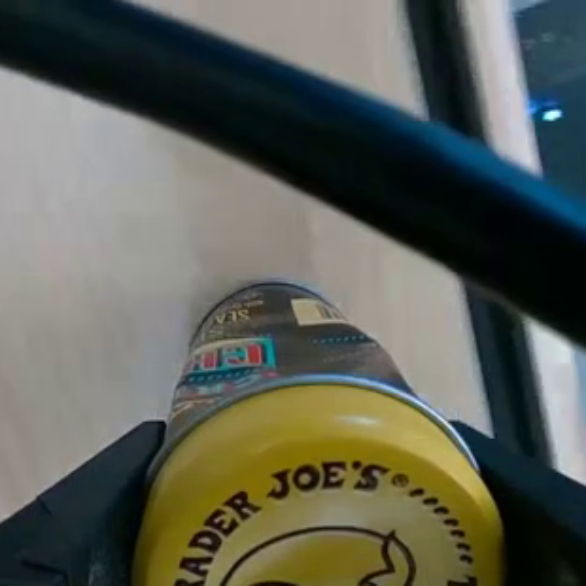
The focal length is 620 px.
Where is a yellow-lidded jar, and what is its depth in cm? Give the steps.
Position in the image: (303, 509)
Edge pixels: (150, 481), (482, 481)
Apparent size = 482 - 150 = 332 px
True size ≈ 4.2 cm
Depth = focal length × true size / apparent size = 620 × 4.2 / 332 = 7.8 cm
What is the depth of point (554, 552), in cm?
6.9
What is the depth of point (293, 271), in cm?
18.5
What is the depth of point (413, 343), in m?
0.198
